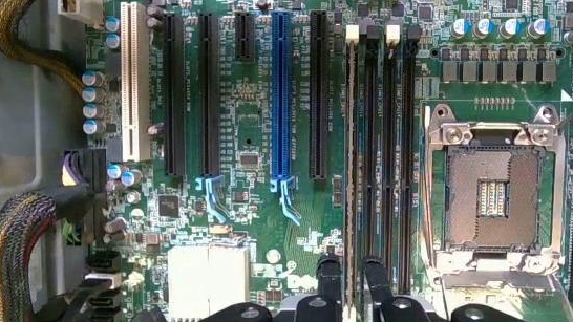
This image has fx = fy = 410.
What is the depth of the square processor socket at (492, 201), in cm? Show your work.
Physical size ≈ 5.7 cm
Edge pixels: (492, 250), (494, 147)
Size in the image = √((494 - 492)² + (250 - 147)²) = 103 px
Depth = focal length × physical size / size in the image = 410 × 5.7 / 103 = 22.7 cm
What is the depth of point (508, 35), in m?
0.216
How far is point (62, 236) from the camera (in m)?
0.228
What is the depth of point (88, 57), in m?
0.237
